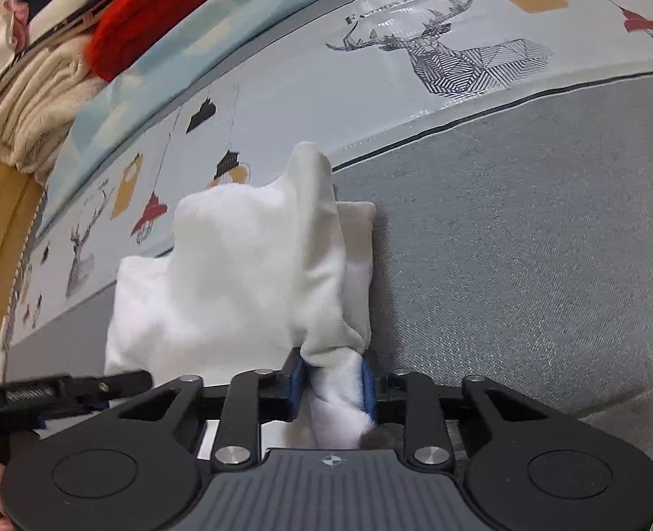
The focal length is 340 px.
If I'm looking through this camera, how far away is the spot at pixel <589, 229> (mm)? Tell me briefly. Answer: Approximately 147 mm.
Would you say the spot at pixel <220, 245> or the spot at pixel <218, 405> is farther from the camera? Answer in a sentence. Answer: It's the spot at pixel <220, 245>.
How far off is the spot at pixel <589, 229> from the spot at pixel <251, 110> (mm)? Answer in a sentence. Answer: That's roughly 362 mm.
